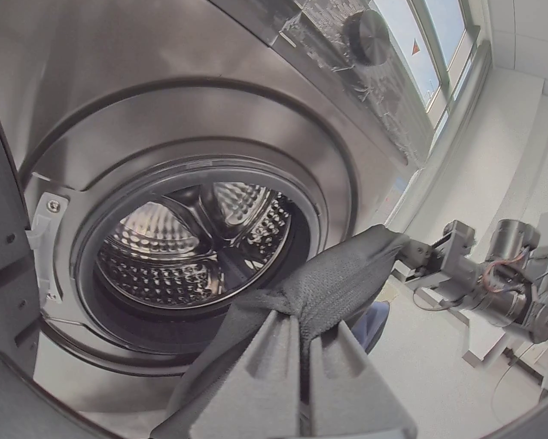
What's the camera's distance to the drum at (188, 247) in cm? approximately 59.7 cm
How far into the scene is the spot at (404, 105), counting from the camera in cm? approximately 25.3 cm
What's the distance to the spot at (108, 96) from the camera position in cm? approximately 12.0 cm
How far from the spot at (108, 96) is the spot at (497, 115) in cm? approximately 281.6 cm
